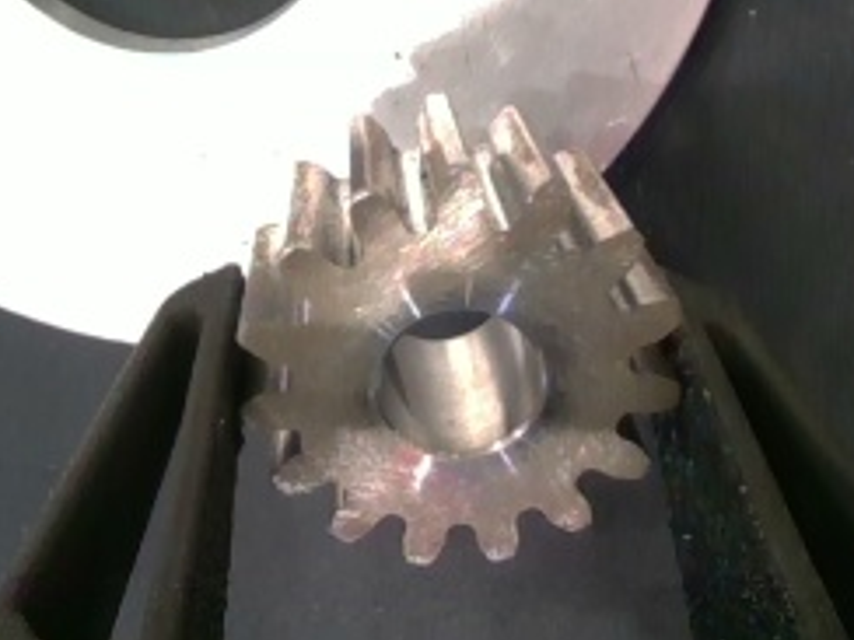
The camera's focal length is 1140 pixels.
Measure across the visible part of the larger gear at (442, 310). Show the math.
Actual size ≈ 4.3 cm
Opposite edges: (364, 124), (526, 508)
Apparent size = √((526 - 364)² + (508 - 124)²) = 417 px
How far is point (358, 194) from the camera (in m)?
0.104
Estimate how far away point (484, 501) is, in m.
0.118
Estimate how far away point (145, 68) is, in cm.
14.7
